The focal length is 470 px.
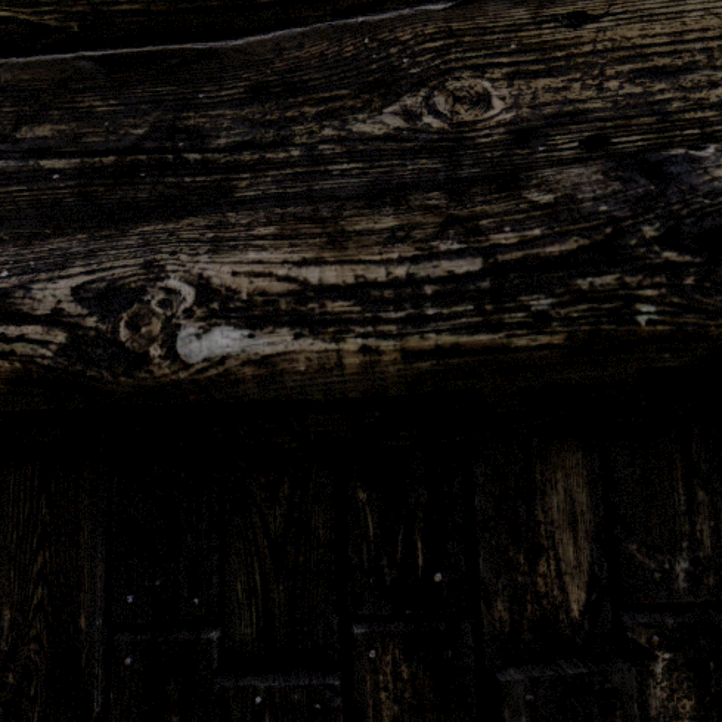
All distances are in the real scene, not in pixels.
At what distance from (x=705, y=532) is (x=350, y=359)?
0.67 m

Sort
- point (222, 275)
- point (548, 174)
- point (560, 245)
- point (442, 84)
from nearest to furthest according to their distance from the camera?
1. point (560, 245)
2. point (222, 275)
3. point (548, 174)
4. point (442, 84)

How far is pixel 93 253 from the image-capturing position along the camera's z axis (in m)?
0.89

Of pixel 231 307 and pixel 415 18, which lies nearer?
pixel 231 307

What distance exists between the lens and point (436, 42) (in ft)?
3.10

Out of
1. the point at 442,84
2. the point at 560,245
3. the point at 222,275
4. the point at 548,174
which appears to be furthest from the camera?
the point at 442,84

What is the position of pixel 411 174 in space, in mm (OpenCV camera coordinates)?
(94, -353, 907)

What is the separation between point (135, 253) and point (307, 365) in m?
0.40

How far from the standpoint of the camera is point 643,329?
28.9 inches

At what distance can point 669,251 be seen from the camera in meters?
0.74

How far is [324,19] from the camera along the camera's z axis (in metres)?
1.05

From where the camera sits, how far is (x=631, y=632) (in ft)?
2.64

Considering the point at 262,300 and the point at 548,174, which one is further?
the point at 548,174

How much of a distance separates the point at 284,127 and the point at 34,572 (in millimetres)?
1013

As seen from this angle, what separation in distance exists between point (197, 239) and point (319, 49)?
48 centimetres

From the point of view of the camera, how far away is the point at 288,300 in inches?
30.8

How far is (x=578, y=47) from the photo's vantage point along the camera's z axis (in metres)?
0.91

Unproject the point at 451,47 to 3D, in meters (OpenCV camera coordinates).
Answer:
(0.18, -0.61, 0.94)

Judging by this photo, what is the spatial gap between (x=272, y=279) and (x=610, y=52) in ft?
2.51

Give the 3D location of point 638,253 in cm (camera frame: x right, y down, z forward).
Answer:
(43, -17, 74)

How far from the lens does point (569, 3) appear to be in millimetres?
927

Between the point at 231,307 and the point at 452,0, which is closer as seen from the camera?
the point at 231,307

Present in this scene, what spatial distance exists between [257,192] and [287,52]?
12.3 inches
